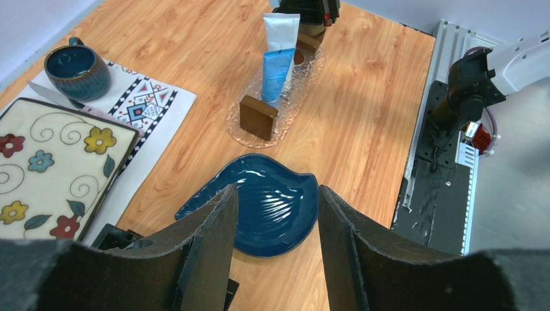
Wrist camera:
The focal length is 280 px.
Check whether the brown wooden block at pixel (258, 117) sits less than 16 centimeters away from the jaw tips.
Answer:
no
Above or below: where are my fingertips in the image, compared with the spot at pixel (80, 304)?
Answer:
above
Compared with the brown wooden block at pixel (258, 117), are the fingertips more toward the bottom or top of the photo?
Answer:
bottom
